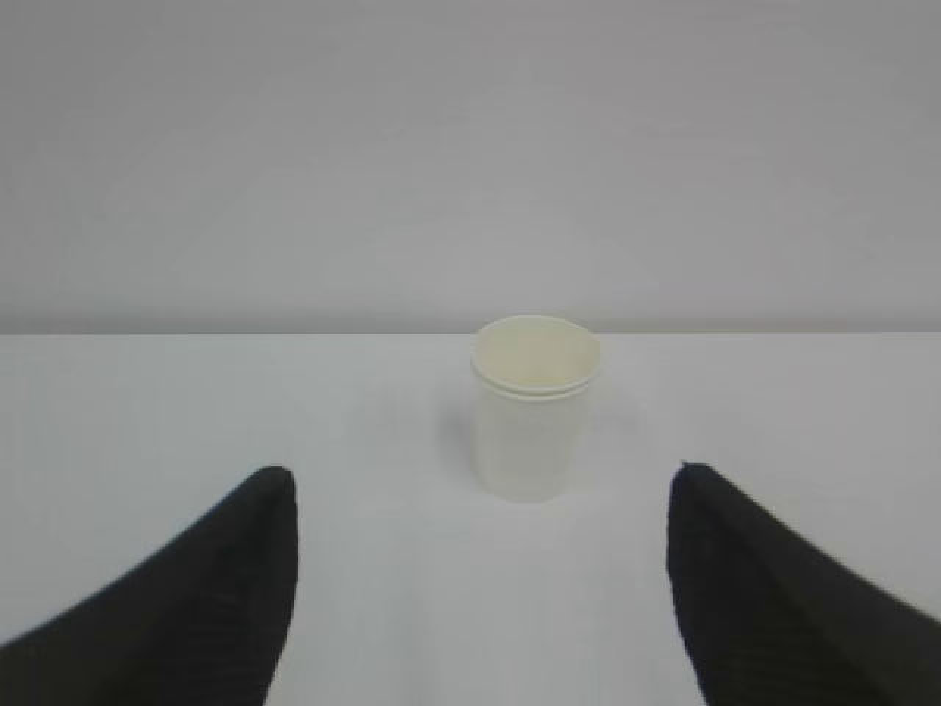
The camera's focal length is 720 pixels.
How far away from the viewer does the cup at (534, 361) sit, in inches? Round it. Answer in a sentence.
Along the camera's viewing axis, the cup at (534, 361) is 16 inches out.

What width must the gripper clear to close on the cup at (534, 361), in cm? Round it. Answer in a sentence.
The width across the cup at (534, 361) works out to 6 centimeters.

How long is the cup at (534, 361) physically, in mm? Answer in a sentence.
The longest visible dimension of the cup at (534, 361) is 105 millimeters.

